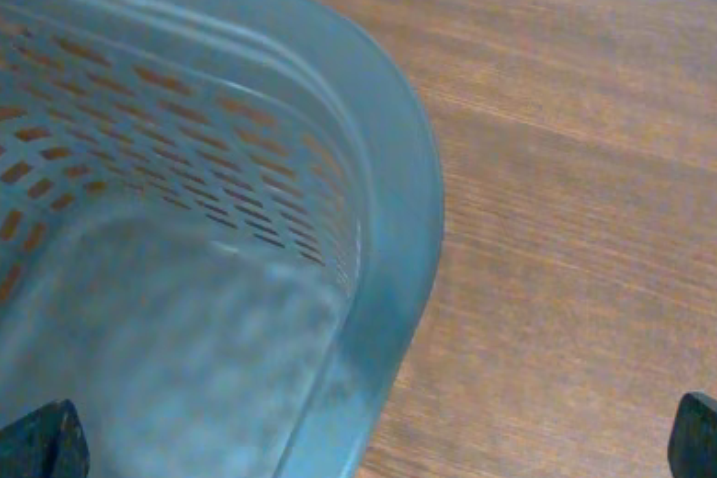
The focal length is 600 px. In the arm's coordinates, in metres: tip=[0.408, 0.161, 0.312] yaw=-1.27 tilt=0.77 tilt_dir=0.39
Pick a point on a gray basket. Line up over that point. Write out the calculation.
Gray basket: at (116, 192)
Spot straight below the gripper: (421, 415)
Offset right in the picture: about -0.214 m
Offset up in the picture: about 0.150 m
Picture right, in the arm's axes = (cos(yaw), sin(yaw)) = (cos(-1.27), sin(-1.27)) = (0.296, -0.955)
Picture up, in the arm's axes = (-sin(yaw), cos(yaw)) = (0.955, 0.296)
Move = offset right * picture right + offset up * picture up = -0.214 * (0.296, -0.955) + 0.150 * (0.955, 0.296) = (0.080, 0.249) m
Target = tip + move = (0.408, 0.161) + (0.080, 0.249) = (0.488, 0.410) m
Distance to move = sqrt(0.080^2 + 0.249^2) = 0.262 m
Lined up before moving (within 0.02 m)? 0.262 >= 0.02, so no
